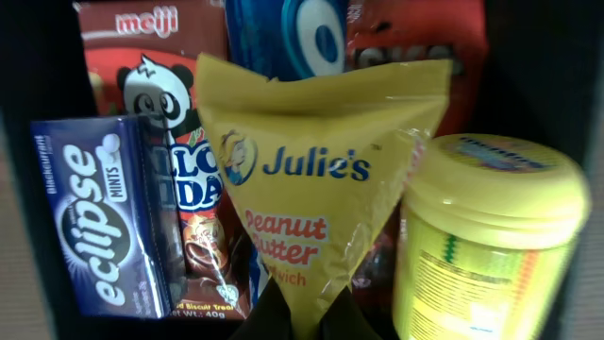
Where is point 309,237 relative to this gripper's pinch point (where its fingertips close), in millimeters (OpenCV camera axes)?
(2, -18, -25)

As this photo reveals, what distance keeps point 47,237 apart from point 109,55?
0.07 meters

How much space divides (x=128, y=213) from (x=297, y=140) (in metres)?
0.07

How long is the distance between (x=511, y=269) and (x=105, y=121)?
137mm

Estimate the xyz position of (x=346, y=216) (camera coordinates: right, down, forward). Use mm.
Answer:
(10, 11, 71)

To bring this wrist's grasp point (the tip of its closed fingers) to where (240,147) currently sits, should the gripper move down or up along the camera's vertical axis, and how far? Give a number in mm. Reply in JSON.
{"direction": "up", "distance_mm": 39}

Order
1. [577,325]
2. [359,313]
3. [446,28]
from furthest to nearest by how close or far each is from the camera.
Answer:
[446,28] > [577,325] > [359,313]

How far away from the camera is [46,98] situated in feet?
0.35

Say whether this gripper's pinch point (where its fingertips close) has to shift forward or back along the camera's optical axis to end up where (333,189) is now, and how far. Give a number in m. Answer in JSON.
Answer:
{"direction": "back", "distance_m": 0.024}

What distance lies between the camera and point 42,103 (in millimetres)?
107

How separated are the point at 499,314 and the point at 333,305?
0.231ft

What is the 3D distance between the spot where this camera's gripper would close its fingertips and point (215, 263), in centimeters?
5.0

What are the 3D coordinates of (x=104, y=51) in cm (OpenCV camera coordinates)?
(-7.4, -4.4, 11.1)

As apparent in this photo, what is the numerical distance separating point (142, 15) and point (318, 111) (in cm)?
7.7

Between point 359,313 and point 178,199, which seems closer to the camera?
point 359,313

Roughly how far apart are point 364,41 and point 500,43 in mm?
61

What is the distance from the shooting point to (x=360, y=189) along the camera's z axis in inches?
2.82

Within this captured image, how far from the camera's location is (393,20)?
136 millimetres

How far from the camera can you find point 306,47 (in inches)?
3.96

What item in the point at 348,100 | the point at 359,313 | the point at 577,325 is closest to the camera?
the point at 359,313

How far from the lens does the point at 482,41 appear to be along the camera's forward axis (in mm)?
142

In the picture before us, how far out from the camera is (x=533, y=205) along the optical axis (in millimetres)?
90

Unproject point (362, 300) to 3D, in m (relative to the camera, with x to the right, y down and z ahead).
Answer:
(0.031, 0.068, 0.160)

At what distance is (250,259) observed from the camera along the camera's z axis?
13.5cm

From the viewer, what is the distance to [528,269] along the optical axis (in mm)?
95

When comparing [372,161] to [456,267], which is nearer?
[372,161]
